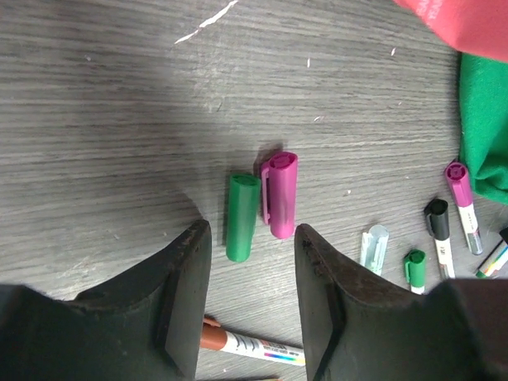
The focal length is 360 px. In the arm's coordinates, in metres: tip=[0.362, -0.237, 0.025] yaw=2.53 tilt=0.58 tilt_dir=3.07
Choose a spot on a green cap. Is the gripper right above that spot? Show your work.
Green cap: pixel (245, 184)
Spot straight below the gripper: (250, 227)
Offset right in the image ≈ -0.003 m
Offset up in the image ≈ 0.024 m
Image right, in the arm's axes = (cos(yaw), sin(yaw)) = (cos(2.53), sin(2.53)) = (-0.819, 0.574)
Image up, in the arm's axes = (-sin(yaw), cos(yaw)) = (-0.574, -0.819)
Move = offset right × image right + offset up × image up = -0.003 × (-0.819, 0.574) + 0.024 × (-0.574, -0.819) = (-0.011, -0.021) m
New position = tip + move = (0.362, -0.237) + (-0.011, -0.021) = (0.351, -0.258) m
Length of the move = √((-0.011)² + (-0.021)²) = 0.024 m
Lined up (within 0.02 m)? 0.024 ≥ 0.02, so no
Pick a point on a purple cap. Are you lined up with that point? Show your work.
Purple cap: pixel (457, 171)
Spot straight below the gripper: (250, 227)
Offset right in the image ≈ 0.143 m
Offset up in the image ≈ -0.016 m, after correcting for the viewing angle (in raw pixels, the point is above the landing spot)
Image right, in the arm's axes = (cos(yaw), sin(yaw)) = (cos(2.53), sin(2.53)) = (-0.819, 0.574)
Image up, in the arm's axes = (-sin(yaw), cos(yaw)) = (-0.574, -0.819)
Move = offset right × image right + offset up × image up = 0.143 × (-0.819, 0.574) + (-0.016) × (-0.574, -0.819) = (-0.108, 0.095) m
New position = tip + move = (0.362, -0.237) + (-0.108, 0.095) = (0.254, -0.142) m
Length of the move = √((-0.108)² + 0.095²) = 0.144 m
Lined up (within 0.02 m)? 0.144 ≥ 0.02, so no
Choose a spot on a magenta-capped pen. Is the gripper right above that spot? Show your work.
Magenta-capped pen: pixel (279, 169)
Spot straight below the gripper: (250, 227)
Offset right in the image ≈ 0.012 m
Offset up in the image ≈ 0.027 m
Image right, in the arm's axes = (cos(yaw), sin(yaw)) = (cos(2.53), sin(2.53)) = (-0.819, 0.574)
Image up, in the arm's axes = (-sin(yaw), cos(yaw)) = (-0.574, -0.819)
Move = offset right × image right + offset up × image up = 0.012 × (-0.819, 0.574) + 0.027 × (-0.574, -0.819) = (-0.025, -0.015) m
New position = tip + move = (0.362, -0.237) + (-0.025, -0.015) = (0.337, -0.252) m
Length of the move = √((-0.025)² + (-0.015)²) = 0.029 m
Lined up (within 0.02 m)? 0.029 ≥ 0.02, so no
